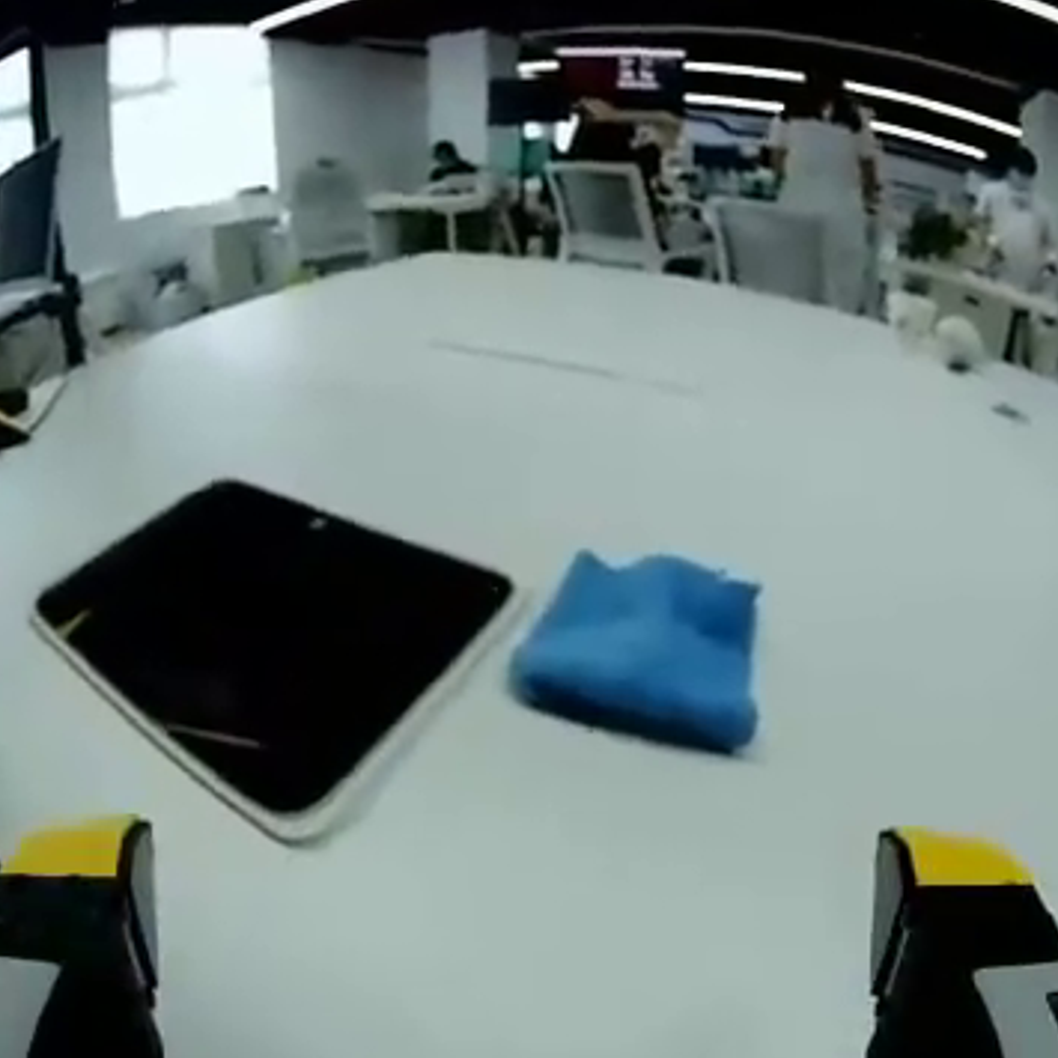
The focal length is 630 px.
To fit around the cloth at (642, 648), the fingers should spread 9 centimeters.
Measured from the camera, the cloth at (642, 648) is 24 centimeters away.
